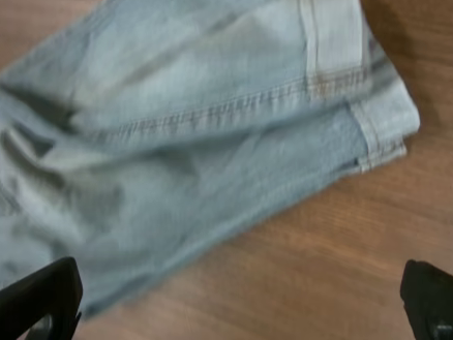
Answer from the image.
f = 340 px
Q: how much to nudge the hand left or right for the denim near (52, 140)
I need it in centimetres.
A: 17.2 cm to the left
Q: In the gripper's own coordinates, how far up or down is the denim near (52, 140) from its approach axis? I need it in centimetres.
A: 3.9 cm down
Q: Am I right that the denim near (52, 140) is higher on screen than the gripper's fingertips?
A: yes
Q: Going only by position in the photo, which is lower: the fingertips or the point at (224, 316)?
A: the point at (224, 316)
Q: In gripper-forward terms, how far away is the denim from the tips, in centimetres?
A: roughly 19.6 cm
